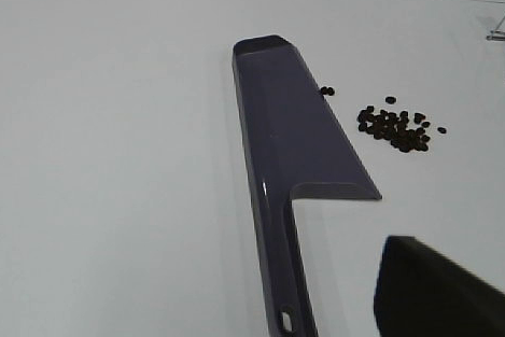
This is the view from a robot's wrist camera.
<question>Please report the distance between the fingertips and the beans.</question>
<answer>Approx. 420 millimeters</answer>
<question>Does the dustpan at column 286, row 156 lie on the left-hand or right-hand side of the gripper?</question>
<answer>Right</answer>
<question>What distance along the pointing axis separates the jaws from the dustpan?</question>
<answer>Approx. 313 millimeters</answer>
